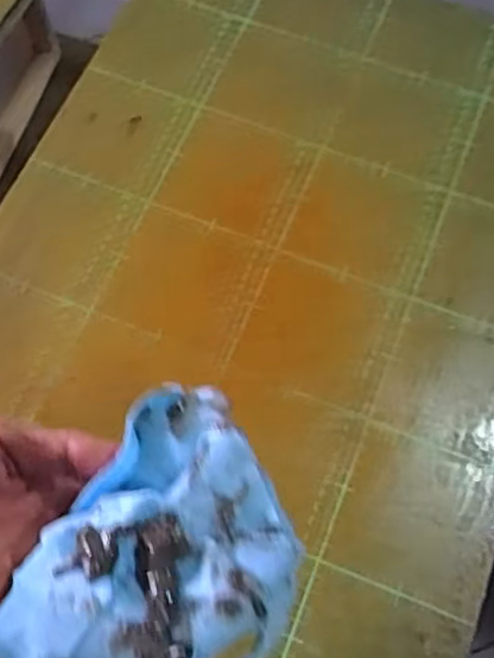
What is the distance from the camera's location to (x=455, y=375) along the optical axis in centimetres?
52.7

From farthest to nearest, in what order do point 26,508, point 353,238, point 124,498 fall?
point 353,238 → point 26,508 → point 124,498

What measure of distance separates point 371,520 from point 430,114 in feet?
1.059

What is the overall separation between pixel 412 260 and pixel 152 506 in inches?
13.75

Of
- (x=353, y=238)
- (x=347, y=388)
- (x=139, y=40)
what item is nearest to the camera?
(x=347, y=388)

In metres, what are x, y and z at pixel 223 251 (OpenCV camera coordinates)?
(-0.018, -0.053, 0.562)

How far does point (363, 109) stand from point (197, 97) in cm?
12.6

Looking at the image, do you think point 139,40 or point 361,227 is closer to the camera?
point 361,227

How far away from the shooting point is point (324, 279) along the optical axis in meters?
0.559

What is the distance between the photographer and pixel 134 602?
254 millimetres

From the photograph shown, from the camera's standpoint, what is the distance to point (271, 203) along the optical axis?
1.916 feet

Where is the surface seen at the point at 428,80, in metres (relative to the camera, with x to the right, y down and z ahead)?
(0.135, -0.187, 0.651)

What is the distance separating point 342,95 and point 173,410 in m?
0.403

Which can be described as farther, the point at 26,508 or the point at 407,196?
the point at 407,196

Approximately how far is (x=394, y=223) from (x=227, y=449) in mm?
334

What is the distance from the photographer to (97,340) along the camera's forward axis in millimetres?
524

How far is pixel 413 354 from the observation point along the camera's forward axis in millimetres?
533

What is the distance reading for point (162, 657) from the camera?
0.808 ft

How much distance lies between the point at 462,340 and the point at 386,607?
0.188 m

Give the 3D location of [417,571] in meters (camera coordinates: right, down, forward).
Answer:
(0.100, 0.145, 0.463)

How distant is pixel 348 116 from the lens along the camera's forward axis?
0.626 metres

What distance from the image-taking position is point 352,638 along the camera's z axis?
44.2 cm

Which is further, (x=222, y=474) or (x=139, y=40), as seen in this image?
(x=139, y=40)
